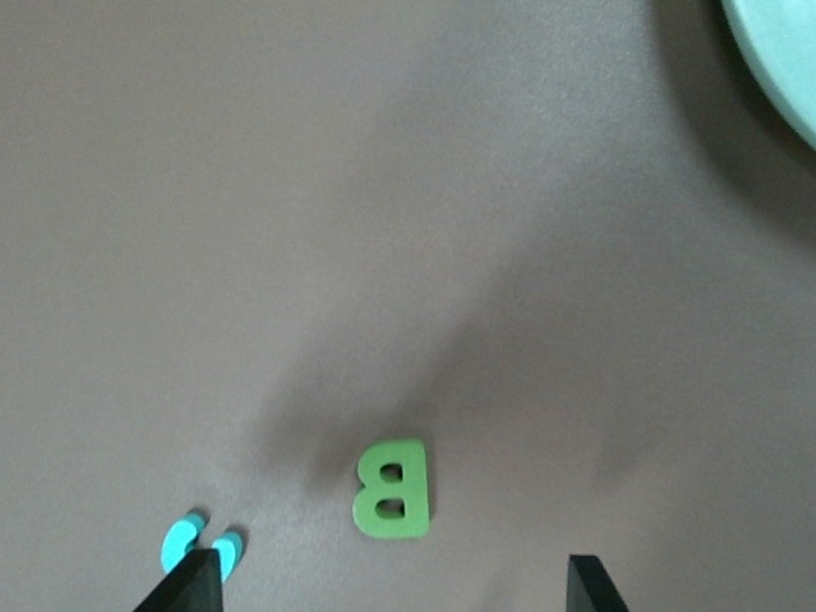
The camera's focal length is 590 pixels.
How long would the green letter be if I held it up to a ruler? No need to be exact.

32 millimetres

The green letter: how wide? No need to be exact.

22 millimetres

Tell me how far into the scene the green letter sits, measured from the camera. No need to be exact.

199 millimetres

